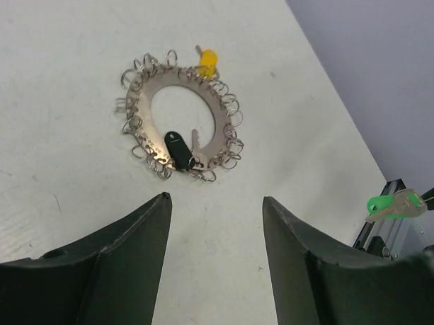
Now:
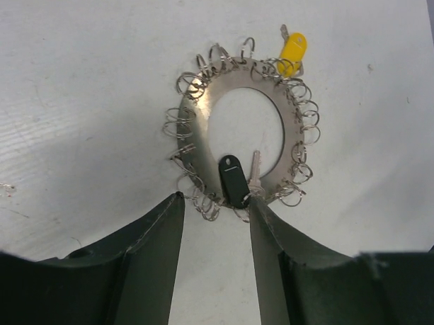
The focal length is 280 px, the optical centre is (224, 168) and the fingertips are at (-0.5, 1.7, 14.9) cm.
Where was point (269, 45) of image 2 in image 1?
[188, 58]
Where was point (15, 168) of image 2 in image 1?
out of view
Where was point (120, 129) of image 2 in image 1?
[81, 112]
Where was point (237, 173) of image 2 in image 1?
[180, 144]
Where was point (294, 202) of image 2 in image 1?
[231, 165]
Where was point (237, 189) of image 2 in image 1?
[183, 155]
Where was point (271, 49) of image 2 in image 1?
[191, 61]
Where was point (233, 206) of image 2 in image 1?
[182, 168]
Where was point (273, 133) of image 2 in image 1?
[205, 117]
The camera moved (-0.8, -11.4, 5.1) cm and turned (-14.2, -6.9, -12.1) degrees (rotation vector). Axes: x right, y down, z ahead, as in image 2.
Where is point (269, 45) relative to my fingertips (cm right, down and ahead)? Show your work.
In image 1: (188, 58)
Lens distortion: small
With the camera's turn undone = (188, 58) rotated by (14.2, 6.9, 12.1) degrees = (254, -34)
Parallax in y = -34 − 45 = -79 px
Pixels from centre = -34 − 168 = -202 px
Depth = (focal length × move down − pixels from centre × move ahead) / parallax = (280 × (-11.4) − (-202) × 5.1) / (-79) = (-3192 − (-1030.2)) / (-79) = -2161.8 / (-79) = 27.4 cm
Right of the camera = (x − centre x) × depth / focal length = (269 − 224) × 27.4 / 280 = 4.4 cm
Down from the camera = (y − centre y) × depth / focal length = (45 − 168) × 27.4 / 280 = -12.0 cm
Offset = (right, down, depth) − fingertips = (4.4, -12.0, 27.4) − (-0.5, 1.7, 14.9) = (4.9, -13.7, 12.5) cm
Between the fingers? no
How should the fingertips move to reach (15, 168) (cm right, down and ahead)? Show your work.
In image 1: out of view, so can't triangulate
Estimated depth ≈ 17.1 cm
Right of the camera ≈ -13.0 cm
Down from the camera ≈ 0.0 cm
Offset = (right, down, depth) − fingertips = (-13.0, 0.0, 17.1) − (-0.5, 1.7, 14.9) = (-12.5, -1.7, 2.2) cm
Between the fingers? no
